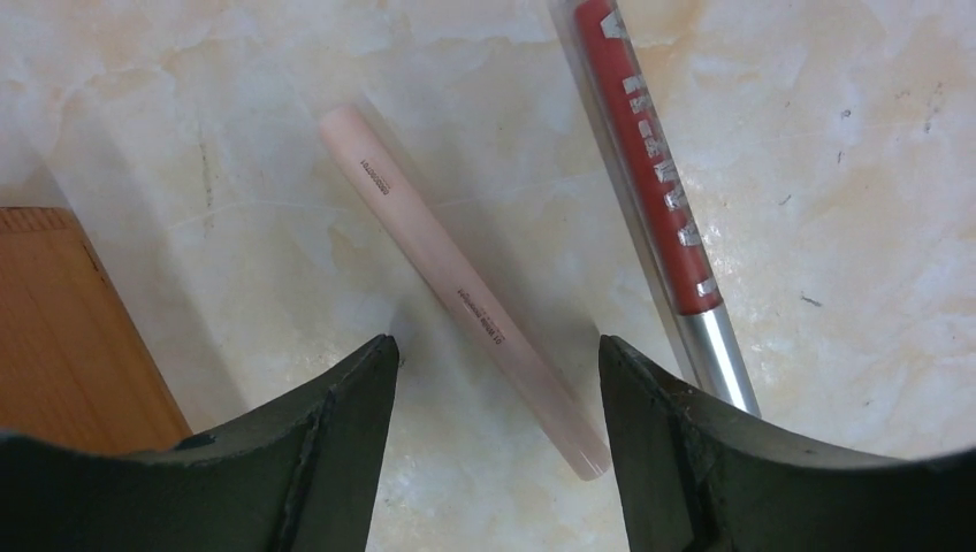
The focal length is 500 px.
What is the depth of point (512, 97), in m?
0.143
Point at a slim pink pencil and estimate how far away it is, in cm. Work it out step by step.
Position in the image: (371, 169)
Opposite edges: (328, 112), (600, 474)
Apparent size = √((600 − 328)² + (474 − 112)²) = 453 px
Actual size ≈ 13.9 cm
Depth = focal length × actual size / apparent size = 500 × 13.9 / 453 = 15.3 cm
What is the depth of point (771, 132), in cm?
14.4
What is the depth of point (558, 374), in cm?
15.7
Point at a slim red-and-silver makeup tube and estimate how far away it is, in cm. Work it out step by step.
Position in the image: (696, 301)
Opposite edges: (641, 218), (687, 202)
Apparent size = √((687 − 641)² + (218 − 202)²) = 49 px
Actual size ≈ 1.3 cm
Depth = focal length × actual size / apparent size = 500 × 1.3 / 49 = 13.3 cm
